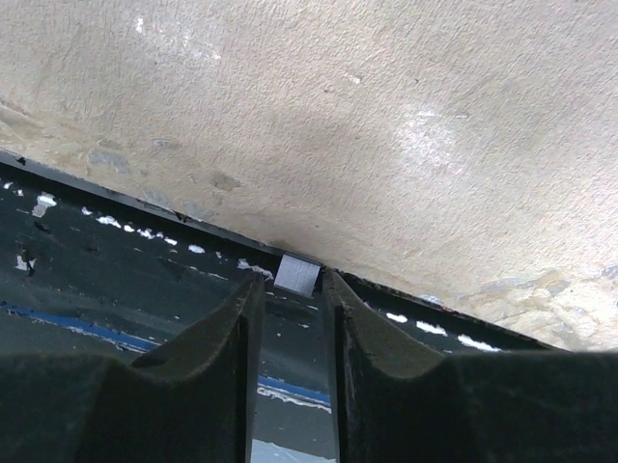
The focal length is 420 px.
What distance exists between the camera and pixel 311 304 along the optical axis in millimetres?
157

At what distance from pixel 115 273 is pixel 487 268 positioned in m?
0.134

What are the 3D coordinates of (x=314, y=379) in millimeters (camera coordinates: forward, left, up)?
(183, -2, -65)

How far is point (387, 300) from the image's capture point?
15.8cm

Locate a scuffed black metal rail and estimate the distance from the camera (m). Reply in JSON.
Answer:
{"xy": [74, 261], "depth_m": 0.152}

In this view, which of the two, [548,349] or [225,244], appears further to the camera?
[548,349]

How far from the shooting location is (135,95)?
0.116m

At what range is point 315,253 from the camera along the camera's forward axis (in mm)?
146

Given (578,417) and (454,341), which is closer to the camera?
(578,417)

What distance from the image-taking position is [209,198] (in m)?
0.135

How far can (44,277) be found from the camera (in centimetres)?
15.7

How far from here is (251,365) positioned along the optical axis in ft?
0.356

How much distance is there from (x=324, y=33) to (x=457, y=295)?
102mm

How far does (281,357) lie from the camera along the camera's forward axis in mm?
177

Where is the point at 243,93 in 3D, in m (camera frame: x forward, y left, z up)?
(0.114, 0.018, 0.037)

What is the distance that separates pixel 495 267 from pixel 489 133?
0.167 ft
